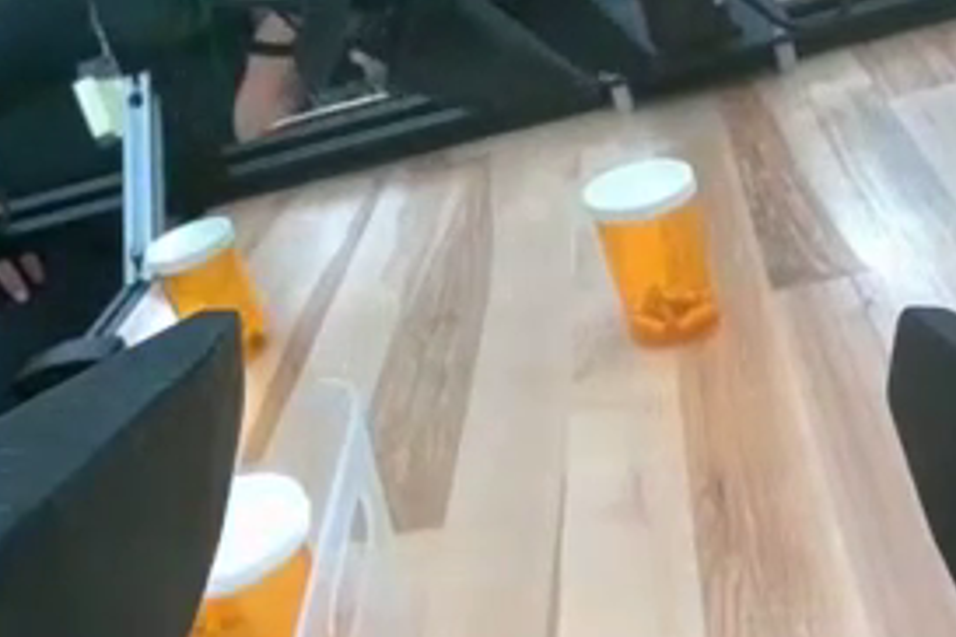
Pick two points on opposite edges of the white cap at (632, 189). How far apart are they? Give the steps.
Actual span ≈ 4.5 cm
Edge pixels: (586, 189), (695, 189)
Apparent span = 695 − 586 = 109 px
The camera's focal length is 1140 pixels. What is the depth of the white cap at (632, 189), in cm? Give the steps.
Distance from the camera = focal length × actual span ÷ apparent span = 1140 × 4.5 ÷ 109 = 47.1 cm
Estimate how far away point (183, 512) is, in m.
0.090
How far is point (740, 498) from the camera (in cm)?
36.8
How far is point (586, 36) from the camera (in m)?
0.486
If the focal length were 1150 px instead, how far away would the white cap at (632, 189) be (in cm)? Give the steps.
Distance from the camera = focal length × actual span ÷ apparent span = 1150 × 4.5 ÷ 109 = 47.5 cm
